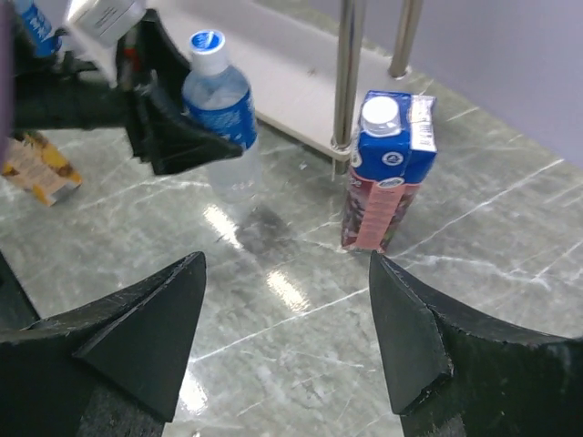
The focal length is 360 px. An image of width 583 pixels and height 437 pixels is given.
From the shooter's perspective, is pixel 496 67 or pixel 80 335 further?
pixel 496 67

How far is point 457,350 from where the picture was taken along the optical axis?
0.07m

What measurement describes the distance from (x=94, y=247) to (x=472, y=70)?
64.1cm

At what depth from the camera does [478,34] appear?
1.712 ft

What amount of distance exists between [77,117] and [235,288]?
276 mm

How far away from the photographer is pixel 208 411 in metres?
0.42

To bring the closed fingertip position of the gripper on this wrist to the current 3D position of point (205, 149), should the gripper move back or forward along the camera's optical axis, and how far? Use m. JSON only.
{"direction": "forward", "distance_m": 0.186}

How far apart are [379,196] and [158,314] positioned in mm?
282

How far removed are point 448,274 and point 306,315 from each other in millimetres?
197

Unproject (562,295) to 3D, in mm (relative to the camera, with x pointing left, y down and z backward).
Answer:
(-340, 102, -456)

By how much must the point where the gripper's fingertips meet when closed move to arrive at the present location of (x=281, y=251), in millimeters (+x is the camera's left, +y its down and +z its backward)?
(17, 31, -352)

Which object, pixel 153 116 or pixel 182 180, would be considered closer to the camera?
pixel 153 116

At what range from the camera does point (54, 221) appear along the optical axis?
0.54 meters

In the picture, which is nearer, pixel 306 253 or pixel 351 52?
pixel 351 52

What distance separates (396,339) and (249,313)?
384 millimetres

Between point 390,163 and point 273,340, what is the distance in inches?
10.60

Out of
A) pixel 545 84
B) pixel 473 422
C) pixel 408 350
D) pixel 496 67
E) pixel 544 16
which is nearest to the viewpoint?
pixel 473 422

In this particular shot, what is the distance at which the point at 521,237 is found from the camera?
49.2 cm

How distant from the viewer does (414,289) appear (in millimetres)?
102

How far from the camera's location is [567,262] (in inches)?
18.65

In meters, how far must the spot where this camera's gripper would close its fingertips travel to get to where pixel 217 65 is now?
0.21

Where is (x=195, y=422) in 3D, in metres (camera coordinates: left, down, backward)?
(0.120, 0.240, -0.414)

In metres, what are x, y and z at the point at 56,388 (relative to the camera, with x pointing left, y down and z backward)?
(0.042, 0.030, -0.061)

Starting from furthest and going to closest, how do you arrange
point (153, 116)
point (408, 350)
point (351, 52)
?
point (351, 52) > point (153, 116) > point (408, 350)

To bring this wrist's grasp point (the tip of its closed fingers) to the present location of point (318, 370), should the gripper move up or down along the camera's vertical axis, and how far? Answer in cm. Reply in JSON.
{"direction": "down", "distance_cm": 16.7}

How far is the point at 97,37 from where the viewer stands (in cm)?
24.4

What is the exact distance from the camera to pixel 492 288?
464 mm
